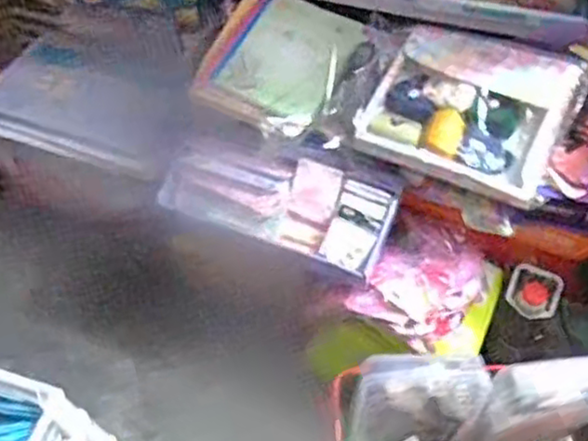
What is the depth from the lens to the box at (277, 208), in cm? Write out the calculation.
Opposite edges: (173, 161), (387, 237)
True span across the line of sight ~ 39.0 cm
Span in the image = sqrt((387 - 173)**2 + (237 - 161)**2) = 227 px
Focal length ~ 690 px
Depth = focal length * true span / span in the image = 690 * 39.0 / 227 = 118.5 cm
